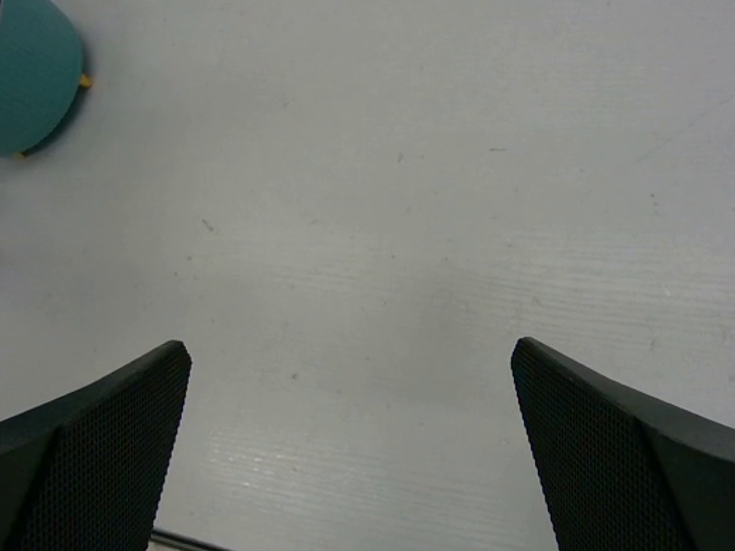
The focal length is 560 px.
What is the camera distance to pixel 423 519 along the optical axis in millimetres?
316

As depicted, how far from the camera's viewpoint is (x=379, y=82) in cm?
38.5

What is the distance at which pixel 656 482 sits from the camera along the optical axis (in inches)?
3.16

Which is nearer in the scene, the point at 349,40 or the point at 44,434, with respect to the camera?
the point at 44,434

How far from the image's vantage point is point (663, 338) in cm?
29.9

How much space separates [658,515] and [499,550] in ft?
0.823

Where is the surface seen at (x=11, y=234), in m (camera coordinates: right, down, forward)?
(-0.306, -0.035, 0.466)

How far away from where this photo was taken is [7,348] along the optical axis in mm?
441

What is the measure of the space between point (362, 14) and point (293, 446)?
0.305 meters

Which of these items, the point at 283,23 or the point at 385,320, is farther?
the point at 283,23

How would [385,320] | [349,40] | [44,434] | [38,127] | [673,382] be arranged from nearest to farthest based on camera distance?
1. [44,434]
2. [673,382]
3. [385,320]
4. [349,40]
5. [38,127]

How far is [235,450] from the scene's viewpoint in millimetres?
360

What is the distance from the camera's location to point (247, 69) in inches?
16.66

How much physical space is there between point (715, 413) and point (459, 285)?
149 millimetres

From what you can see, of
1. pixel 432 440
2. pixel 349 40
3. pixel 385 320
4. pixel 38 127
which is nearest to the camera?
pixel 432 440

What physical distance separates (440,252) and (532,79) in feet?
0.410

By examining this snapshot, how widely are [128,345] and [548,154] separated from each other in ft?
1.048

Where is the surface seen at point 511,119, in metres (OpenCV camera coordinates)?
(0.091, -0.098, 0.350)

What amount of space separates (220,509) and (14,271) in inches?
10.78

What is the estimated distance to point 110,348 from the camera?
0.409m

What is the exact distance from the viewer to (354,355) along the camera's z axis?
34.9 centimetres

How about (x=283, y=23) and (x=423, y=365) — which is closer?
(x=423, y=365)

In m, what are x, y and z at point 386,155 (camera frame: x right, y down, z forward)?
(0.013, -0.080, 0.371)
